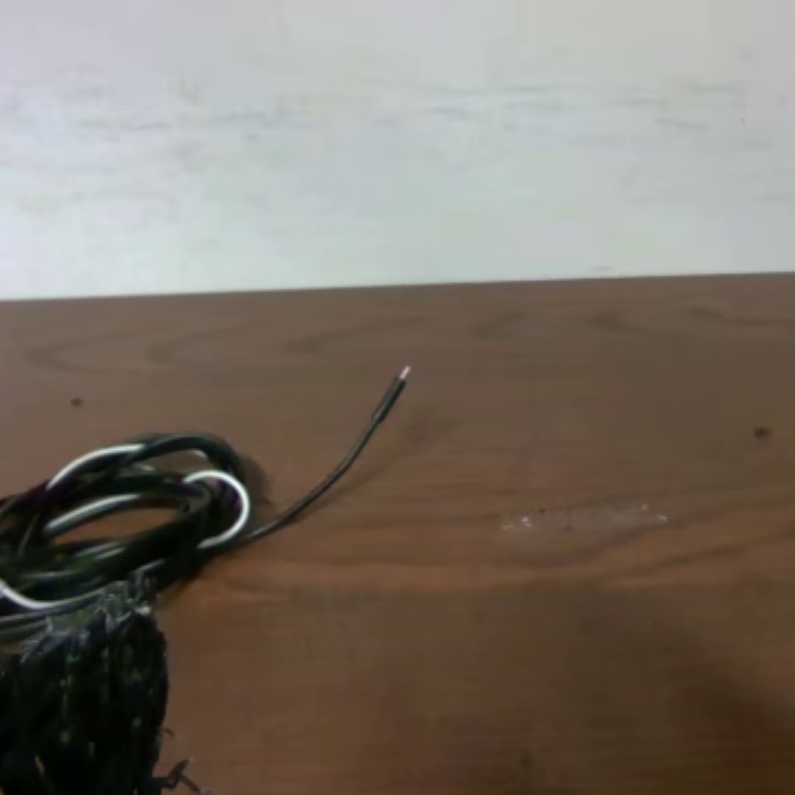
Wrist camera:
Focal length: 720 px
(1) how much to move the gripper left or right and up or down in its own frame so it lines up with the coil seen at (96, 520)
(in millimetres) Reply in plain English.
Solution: The alignment correction needed for the coil seen at (96, 520) in gripper coordinates is 210mm to the left and 137mm down.
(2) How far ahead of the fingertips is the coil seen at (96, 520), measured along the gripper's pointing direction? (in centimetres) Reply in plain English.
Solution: Along the gripper's pointing direction, the coil seen at (96, 520) lies ahead of the fingertips by 22.9cm.
